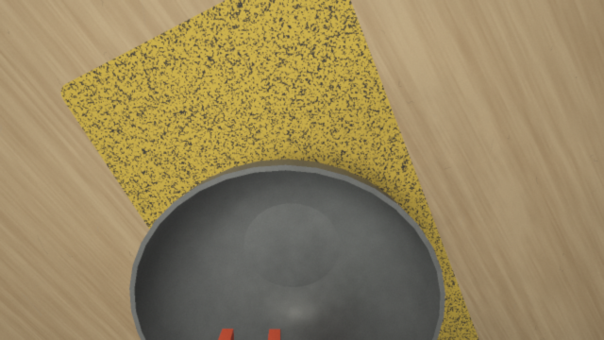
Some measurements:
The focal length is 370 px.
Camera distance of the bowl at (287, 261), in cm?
30.9 centimetres
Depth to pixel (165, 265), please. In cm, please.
25.9 centimetres
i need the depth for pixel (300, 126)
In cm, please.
27.4 centimetres
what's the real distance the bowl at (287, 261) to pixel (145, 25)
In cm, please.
20.9 centimetres
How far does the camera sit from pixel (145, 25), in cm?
25.3 centimetres
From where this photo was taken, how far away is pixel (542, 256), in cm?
30.9 centimetres
